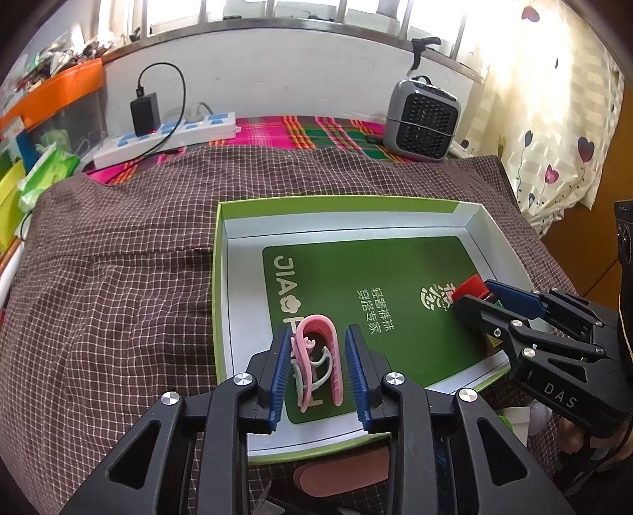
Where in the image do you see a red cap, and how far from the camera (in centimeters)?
(471,286), 15.1 centimeters

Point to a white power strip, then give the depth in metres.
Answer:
(191,134), 0.290 metres

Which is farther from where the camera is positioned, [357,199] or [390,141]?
[390,141]

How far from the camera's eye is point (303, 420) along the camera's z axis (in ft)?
0.357

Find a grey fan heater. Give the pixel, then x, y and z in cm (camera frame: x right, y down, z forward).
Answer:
[421, 119], at (15.9, -22.5, 29.0)

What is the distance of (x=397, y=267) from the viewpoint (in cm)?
18.0

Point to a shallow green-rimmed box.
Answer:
[224,277]

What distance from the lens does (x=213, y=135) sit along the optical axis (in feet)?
0.998

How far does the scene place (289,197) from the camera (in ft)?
0.520

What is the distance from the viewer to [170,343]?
0.394 ft

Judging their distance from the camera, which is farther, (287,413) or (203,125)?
(203,125)

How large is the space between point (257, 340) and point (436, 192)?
26.5cm

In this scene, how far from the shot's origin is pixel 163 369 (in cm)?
11.1

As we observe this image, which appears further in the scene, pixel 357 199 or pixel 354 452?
pixel 357 199

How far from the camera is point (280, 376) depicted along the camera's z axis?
83 mm

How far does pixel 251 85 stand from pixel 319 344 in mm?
503

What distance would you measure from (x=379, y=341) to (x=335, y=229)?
0.093 metres

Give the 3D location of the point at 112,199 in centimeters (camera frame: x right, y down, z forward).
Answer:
(-21.8, -7.5, 18.5)

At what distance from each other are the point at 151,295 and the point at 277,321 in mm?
92

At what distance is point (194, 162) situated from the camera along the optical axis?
0.225m

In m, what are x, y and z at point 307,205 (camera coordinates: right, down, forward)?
(-0.006, -0.045, 0.167)
